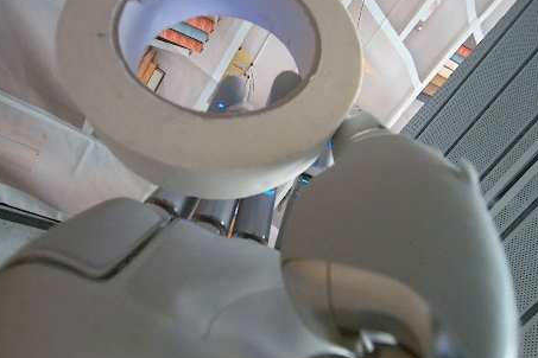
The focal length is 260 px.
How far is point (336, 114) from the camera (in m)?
0.094
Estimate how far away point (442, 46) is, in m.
0.639
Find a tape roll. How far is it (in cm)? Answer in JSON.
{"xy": [211, 155], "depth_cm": 8.0}
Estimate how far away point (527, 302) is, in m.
0.896
